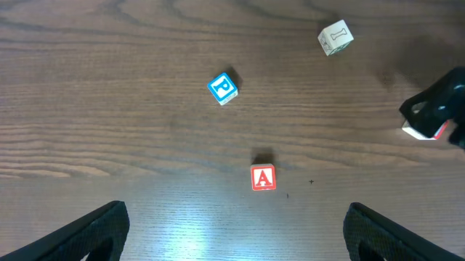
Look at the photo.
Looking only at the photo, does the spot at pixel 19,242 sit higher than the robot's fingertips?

No.

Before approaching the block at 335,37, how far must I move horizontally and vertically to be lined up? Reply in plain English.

Lining up the fingers on the block at 335,37 means moving them 13.0 centimetres to the right and 4.8 centimetres up.

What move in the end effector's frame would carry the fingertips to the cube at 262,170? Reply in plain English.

The hand-frame displacement from the fingertips to the cube at 262,170 is 3.6 centimetres to the right, 10.5 centimetres down and 17.6 centimetres forward.

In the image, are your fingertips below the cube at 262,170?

Yes.

